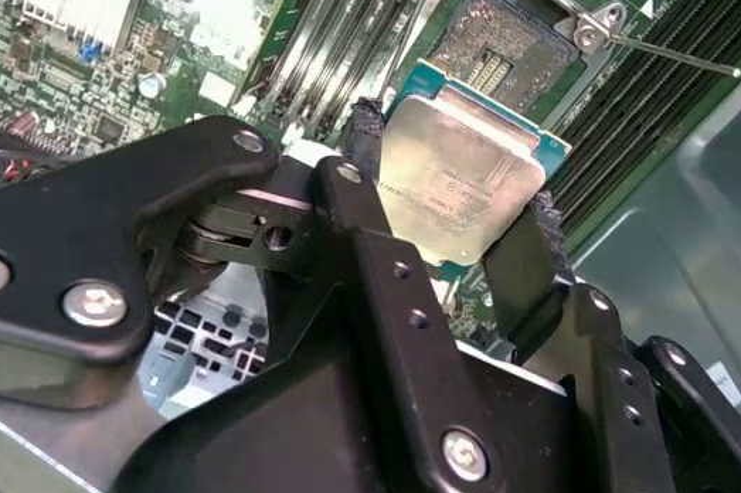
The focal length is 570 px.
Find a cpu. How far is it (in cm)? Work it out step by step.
Location: (449, 210)
Edges: (383, 133), (516, 218)
Apparent size = √((516 - 383)² + (218 - 133)²) = 158 px
Real size ≈ 4.2 cm
Depth = focal length · real size / apparent size = 570 · 4.2 / 158 = 15.2 cm
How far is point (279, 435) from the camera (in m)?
0.061
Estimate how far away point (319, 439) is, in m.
0.063
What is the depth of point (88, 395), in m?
0.060
